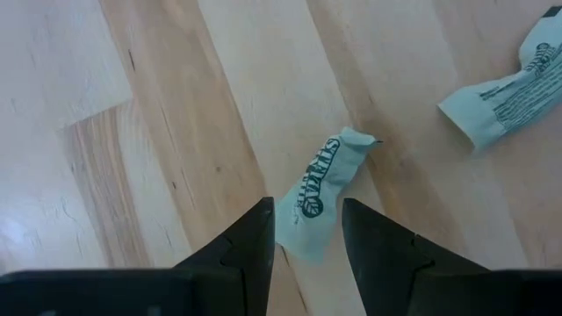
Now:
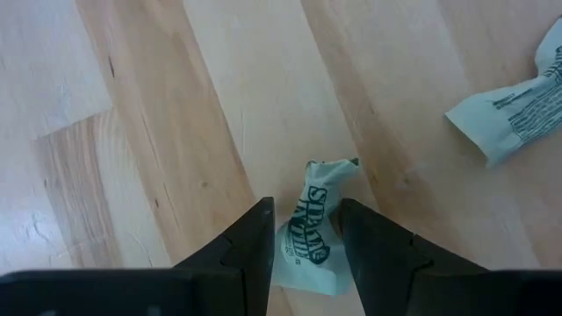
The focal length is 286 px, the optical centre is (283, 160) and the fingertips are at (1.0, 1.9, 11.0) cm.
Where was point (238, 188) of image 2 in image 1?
[249, 172]
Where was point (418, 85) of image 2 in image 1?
[413, 78]
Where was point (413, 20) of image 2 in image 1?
[409, 19]
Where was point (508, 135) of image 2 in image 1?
[493, 124]
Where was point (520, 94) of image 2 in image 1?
[503, 86]
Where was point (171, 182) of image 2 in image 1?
[188, 166]
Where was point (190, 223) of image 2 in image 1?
[204, 204]
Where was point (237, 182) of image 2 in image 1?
[248, 166]
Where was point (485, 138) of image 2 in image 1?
[472, 126]
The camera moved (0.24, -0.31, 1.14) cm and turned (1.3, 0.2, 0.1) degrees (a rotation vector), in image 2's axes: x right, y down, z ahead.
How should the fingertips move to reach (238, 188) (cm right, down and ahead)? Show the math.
Match in image 1: (249, 172)
Lens distortion: small
With the camera's turn undone = (249, 172) rotated by (-1.3, -0.2, -0.1) degrees = (248, 179)
Disparity in x = 248 - 238 = 10 px
Pixels from centre = 248 - 283 = -35 px
Depth = (focal length * move right - pixels from centre * move ahead) / disparity = (286 * 0.24 - (-35) * 1.14) / 10 = (68.64 - (-39.9)) / 10 = 108.54 / 10 = 10.9 cm
Right of the camera = (x - centre x) * depth / focal length = (238 - 283) * 10.9 / 286 = -1.7 cm
Down from the camera = (y - centre y) * depth / focal length = (188 - 160) * 10.9 / 286 = 1.1 cm
Offset = (right, down, depth) - fingertips = (-1.7, 1.1, 10.9) - (1.0, 1.9, 11.0) = (-2.7, -0.8, -0.1) cm
Would the fingertips close on that exact spot? maybe
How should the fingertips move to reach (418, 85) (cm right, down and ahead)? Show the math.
Match in image 1: (413, 78)
Lens distortion: small
With the camera's turn undone = (413, 78) rotated by (-1.3, -0.2, -0.1) degrees = (411, 85)
Disparity in x = 411 - 418 = -7 px, too small to triangulate
Depth by eye ~ 10.5 cm
Right of the camera = (x - centre x) * depth / focal length = (418 - 283) * 10.5 / 286 = 5.0 cm
Down from the camera = (y - centre y) * depth / focal length = (85 - 160) * 10.5 / 286 = -2.8 cm
Offset = (right, down, depth) - fingertips = (5.0, -2.8, 10.5) - (1.0, 1.9, 11.0) = (4.0, -4.7, -0.5) cm
Would the fingertips close on that exact spot? no
